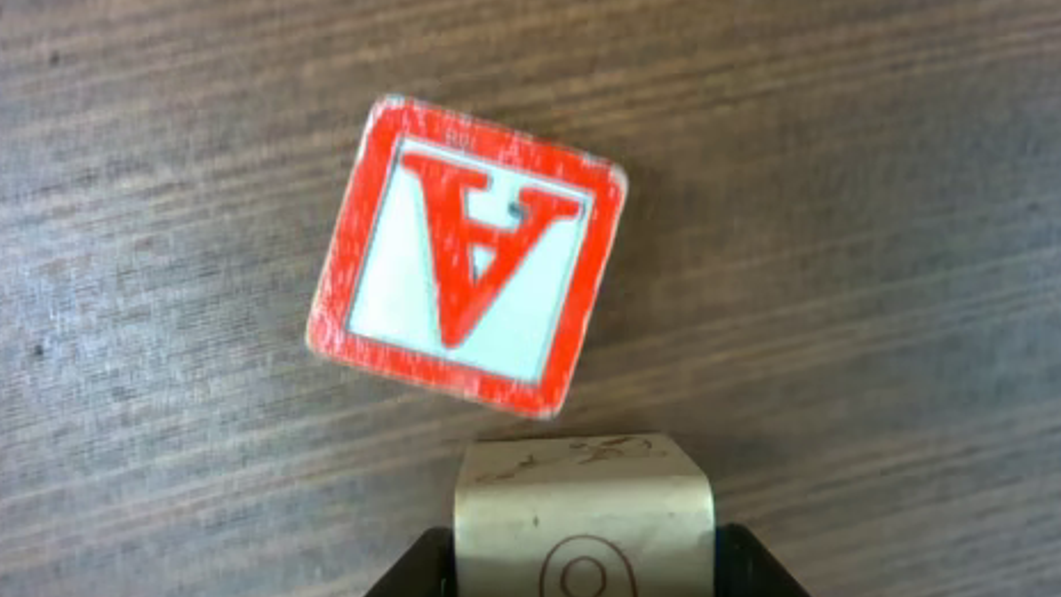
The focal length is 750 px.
Q1. How wide is the red-faced cube where the fingers would close on it? Report lengths in cm.
A1. 2.9cm.

Q2. How far does the camera sit from the red-faced cube? Report lengths in cm.
A2. 8.2cm.

